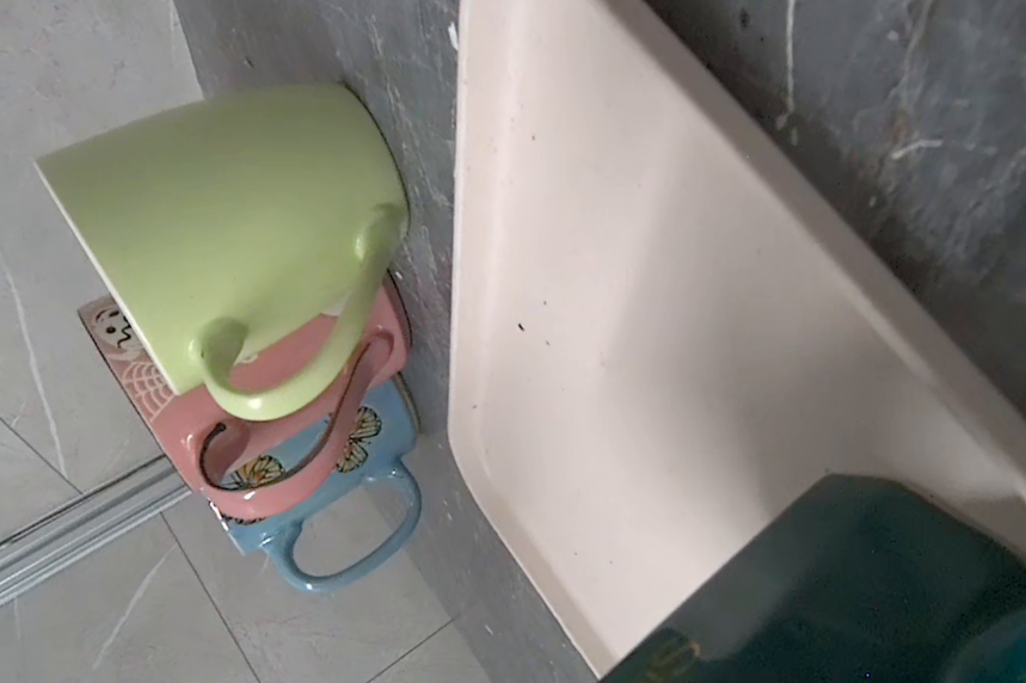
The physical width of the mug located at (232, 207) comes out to 10.3 centimeters.
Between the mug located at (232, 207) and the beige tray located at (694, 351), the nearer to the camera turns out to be the beige tray.
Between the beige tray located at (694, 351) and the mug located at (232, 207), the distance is 16.5 centimeters.
